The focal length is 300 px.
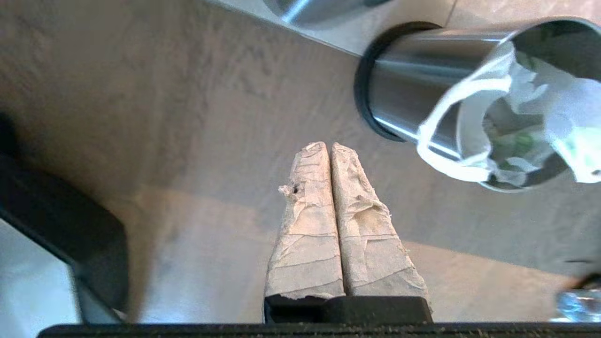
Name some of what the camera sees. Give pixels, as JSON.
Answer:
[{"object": "bag", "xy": [493, 126]}]

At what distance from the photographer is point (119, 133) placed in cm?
55.8

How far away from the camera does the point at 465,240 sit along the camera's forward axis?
2.432ft

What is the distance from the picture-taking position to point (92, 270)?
0.420 meters

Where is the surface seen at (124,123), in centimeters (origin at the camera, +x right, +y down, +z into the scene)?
(-32.6, -8.8, 55.3)

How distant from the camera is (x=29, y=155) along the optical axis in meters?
0.544

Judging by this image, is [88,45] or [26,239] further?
[88,45]

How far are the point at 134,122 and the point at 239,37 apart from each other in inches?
9.70

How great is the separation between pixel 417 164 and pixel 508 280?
1.421 ft

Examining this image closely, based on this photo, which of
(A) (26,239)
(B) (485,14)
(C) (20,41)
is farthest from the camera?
(B) (485,14)

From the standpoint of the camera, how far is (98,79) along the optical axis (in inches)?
20.43

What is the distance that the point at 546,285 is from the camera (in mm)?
821

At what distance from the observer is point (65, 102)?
20.52 inches

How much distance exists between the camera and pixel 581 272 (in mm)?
818

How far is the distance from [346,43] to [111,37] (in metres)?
0.413

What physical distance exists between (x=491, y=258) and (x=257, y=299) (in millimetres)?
604

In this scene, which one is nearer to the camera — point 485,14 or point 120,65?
point 120,65

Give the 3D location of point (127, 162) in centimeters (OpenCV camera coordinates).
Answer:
(-33.7, -1.7, 58.2)
